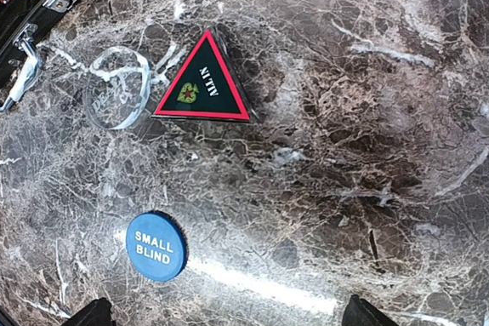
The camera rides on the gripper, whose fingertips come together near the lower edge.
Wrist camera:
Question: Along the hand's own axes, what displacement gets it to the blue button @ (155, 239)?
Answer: Move 5 centimeters left, 3 centimeters down and 9 centimeters forward.

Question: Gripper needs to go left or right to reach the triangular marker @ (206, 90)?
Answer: It's left for the triangular marker @ (206, 90).

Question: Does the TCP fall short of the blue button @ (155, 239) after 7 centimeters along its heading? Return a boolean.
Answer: True

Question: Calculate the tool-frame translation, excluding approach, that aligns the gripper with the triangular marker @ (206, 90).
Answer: Go 1 centimeter left and 6 centimeters up.

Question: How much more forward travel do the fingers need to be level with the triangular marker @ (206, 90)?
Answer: That'd be 10 centimeters.

